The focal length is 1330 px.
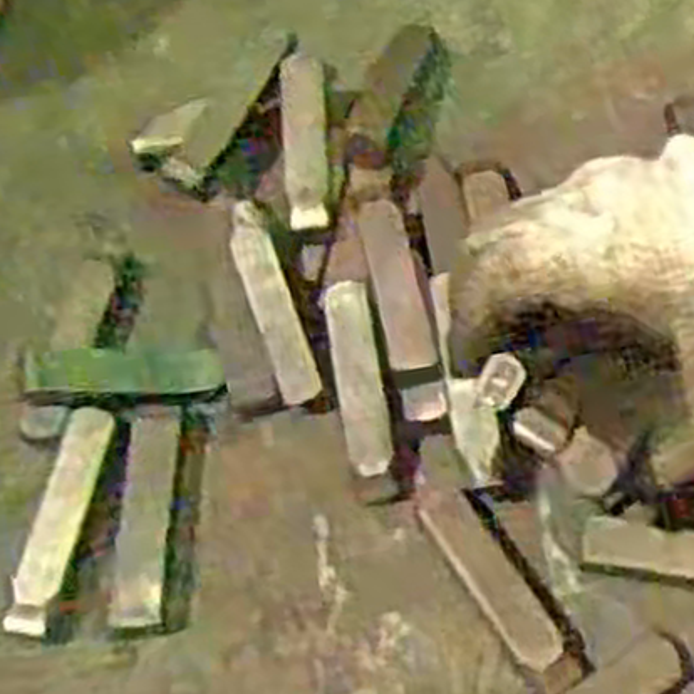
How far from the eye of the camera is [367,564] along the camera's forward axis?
1.732 feet

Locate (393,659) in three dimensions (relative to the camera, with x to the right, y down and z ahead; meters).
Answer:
(0.019, 0.114, 0.516)

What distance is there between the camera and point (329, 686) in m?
0.51

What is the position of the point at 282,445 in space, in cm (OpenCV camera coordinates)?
(-2.4, 3.7, 54.3)

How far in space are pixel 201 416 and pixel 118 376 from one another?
0.04 m

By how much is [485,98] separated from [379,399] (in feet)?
0.54

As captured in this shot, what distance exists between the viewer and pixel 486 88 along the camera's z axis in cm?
61.1

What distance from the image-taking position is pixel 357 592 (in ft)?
1.72

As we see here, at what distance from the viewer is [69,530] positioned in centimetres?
52.7

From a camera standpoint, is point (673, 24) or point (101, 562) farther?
point (673, 24)

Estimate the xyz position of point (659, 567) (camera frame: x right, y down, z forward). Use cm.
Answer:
(11.8, 8.2, 50.5)

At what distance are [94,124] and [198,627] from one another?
0.749ft

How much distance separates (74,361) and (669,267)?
244 mm

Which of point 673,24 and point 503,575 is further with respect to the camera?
point 673,24

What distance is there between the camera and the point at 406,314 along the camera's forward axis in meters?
0.53

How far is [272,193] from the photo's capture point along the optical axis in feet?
1.90

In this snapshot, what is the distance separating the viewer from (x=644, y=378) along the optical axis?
0.43m

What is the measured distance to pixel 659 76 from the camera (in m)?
0.61

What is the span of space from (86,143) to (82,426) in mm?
140

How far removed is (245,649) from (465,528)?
91 millimetres
